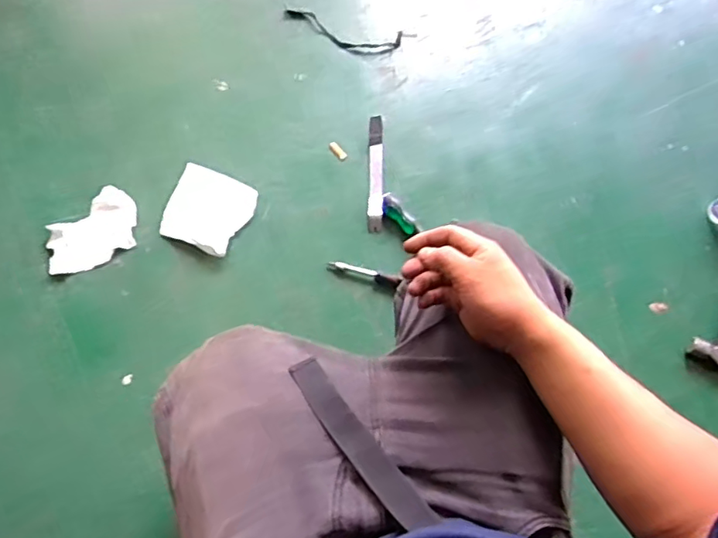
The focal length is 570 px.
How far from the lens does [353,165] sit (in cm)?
103.7

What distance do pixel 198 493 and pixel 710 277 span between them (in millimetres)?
841

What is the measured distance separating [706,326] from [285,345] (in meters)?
0.699

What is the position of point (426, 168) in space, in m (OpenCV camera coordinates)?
(0.128, -0.188, 1.053)

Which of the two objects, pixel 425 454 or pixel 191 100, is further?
pixel 191 100

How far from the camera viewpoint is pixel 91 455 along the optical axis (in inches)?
35.33

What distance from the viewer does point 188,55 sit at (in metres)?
1.088

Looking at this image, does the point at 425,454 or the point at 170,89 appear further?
the point at 170,89

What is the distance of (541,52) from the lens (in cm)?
106.9

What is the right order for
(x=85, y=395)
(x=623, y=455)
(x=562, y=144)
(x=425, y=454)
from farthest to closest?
1. (x=562, y=144)
2. (x=85, y=395)
3. (x=425, y=454)
4. (x=623, y=455)

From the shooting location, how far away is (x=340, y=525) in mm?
521

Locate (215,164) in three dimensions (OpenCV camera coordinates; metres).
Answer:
(-0.258, -0.189, 1.038)

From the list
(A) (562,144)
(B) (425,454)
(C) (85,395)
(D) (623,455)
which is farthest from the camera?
(A) (562,144)

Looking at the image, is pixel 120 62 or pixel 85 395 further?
pixel 120 62

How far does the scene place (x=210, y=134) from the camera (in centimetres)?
105.1

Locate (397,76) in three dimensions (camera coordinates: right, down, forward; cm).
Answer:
(7.5, -37.3, 108.8)

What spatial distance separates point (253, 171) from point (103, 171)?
0.259 m

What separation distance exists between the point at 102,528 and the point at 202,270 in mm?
419

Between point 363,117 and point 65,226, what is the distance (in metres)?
0.557

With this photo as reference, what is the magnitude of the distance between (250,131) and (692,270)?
81.2 cm

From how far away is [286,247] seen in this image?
0.992 meters

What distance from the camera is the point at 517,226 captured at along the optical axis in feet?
3.304

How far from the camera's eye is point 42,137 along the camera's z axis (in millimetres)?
1040
